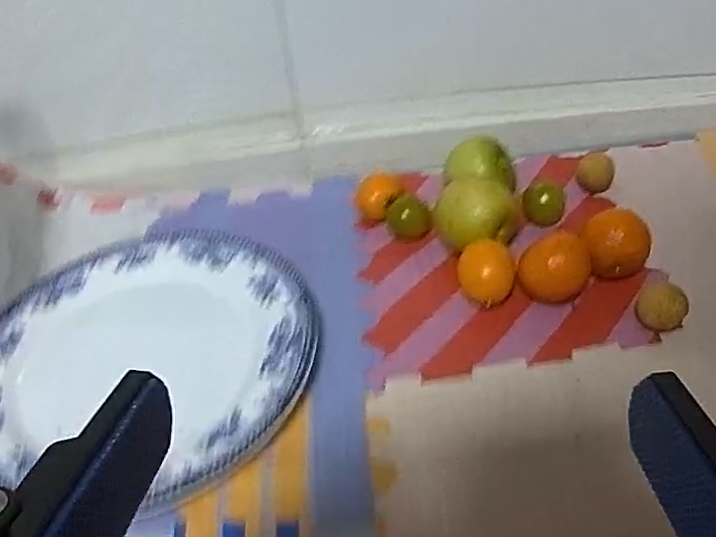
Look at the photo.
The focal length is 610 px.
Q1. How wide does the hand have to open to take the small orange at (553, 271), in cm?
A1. Roughly 4 cm

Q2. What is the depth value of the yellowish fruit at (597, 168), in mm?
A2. Roughly 418 mm

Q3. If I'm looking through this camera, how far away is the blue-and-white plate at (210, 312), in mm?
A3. Roughly 346 mm

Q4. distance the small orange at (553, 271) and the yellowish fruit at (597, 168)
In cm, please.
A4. Roughly 13 cm

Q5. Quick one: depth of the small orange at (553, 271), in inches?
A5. Roughly 13 in

